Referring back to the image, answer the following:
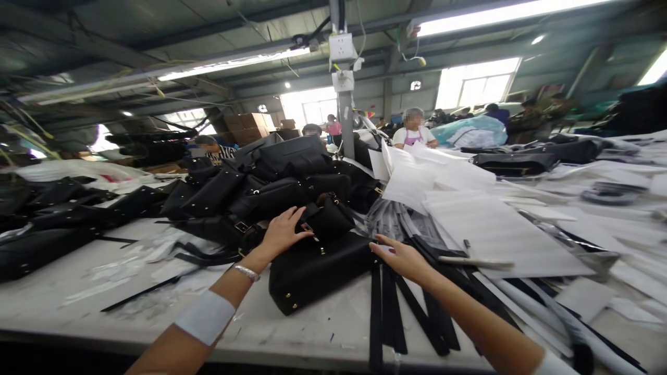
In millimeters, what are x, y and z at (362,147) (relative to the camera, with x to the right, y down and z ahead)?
(180, -296, 884)

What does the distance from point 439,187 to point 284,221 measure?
636 mm

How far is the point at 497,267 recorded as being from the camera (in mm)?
372

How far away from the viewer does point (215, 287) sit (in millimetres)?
269

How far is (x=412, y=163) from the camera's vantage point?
29.79 inches

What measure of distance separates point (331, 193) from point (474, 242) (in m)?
0.430

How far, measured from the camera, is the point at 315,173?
0.663 metres

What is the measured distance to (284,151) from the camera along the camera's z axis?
65.6cm

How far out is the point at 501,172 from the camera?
88.6 cm

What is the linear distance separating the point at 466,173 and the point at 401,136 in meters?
1.184

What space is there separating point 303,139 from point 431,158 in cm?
64.7

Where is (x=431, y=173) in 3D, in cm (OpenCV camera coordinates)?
(45.2, -8.5, 71.6)

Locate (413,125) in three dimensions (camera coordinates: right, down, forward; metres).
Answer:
(0.878, -0.862, 1.677)

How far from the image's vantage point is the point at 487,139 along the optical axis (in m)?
1.606

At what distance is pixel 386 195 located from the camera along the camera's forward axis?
60.9 cm

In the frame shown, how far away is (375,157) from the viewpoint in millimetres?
718
